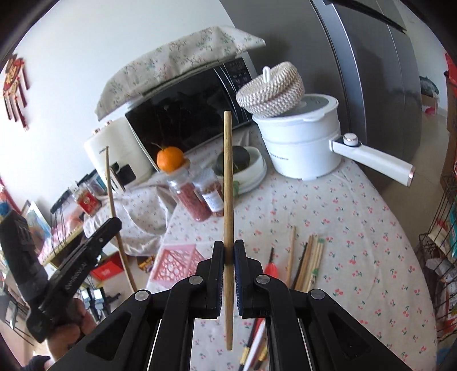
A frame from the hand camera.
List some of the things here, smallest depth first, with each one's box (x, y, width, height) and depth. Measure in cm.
woven basket: [236, 62, 68, 56]; 29.5 cm
pink plastic basket: [150, 244, 54, 45]; 32.2 cm
white electric pot: [252, 94, 162, 92]; 35.0 cm
glass jar: [167, 167, 45, 54]; 40.2 cm
glass jar: [193, 168, 31, 49]; 40.8 cm
white bowl: [217, 146, 47, 41]; 45.3 cm
orange fruit: [157, 147, 27, 26]; 46.7 cm
black microwave oven: [125, 58, 127, 111]; 52.8 cm

